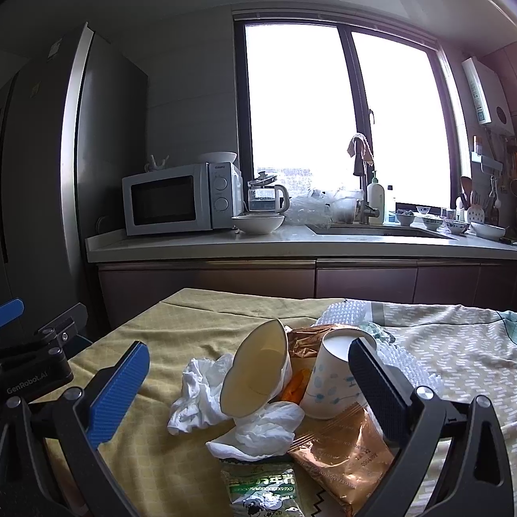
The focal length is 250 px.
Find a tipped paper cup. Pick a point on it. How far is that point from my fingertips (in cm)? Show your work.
Where the fingertips would meet: at (249, 343), depth ~ 12.9 cm
Tipped paper cup: at (256, 376), depth ~ 19.0 cm
Forward = object depth - fingertip depth = 19.0 - 12.9 = 6.1 cm
Right of the fingertips ~ 0.6 cm
Down from the fingertips ~ 4.6 cm
Straight-line distance = sqrt(forward**2 + right**2 + down**2) = sqrt(6.1**2 + 0.6**2 + 4.6**2) = 7.7 cm
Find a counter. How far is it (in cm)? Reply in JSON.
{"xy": [285, 242], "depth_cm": 66.1}
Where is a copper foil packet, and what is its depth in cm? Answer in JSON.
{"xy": [341, 453], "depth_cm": 15.0}
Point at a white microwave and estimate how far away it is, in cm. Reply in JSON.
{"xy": [182, 200], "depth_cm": 84.7}
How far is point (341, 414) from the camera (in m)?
0.196
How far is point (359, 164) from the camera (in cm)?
83.3
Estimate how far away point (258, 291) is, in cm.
70.3
